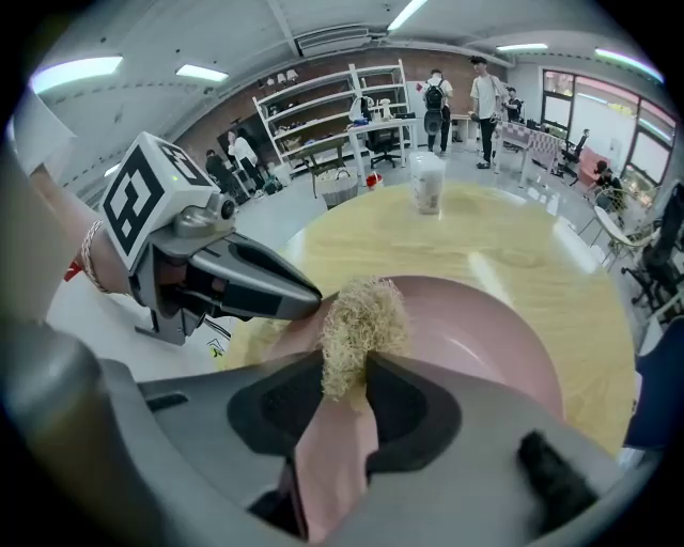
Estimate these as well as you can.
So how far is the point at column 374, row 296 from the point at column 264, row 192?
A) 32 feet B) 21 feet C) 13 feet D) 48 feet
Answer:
C
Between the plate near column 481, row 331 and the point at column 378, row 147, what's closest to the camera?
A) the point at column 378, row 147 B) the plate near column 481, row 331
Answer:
B
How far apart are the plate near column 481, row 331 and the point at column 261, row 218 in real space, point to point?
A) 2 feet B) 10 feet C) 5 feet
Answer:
B
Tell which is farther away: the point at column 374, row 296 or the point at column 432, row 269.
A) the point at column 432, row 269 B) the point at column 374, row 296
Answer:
A
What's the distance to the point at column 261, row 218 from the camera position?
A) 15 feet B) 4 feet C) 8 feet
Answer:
C
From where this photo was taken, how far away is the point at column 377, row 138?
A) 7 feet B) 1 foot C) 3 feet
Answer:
A
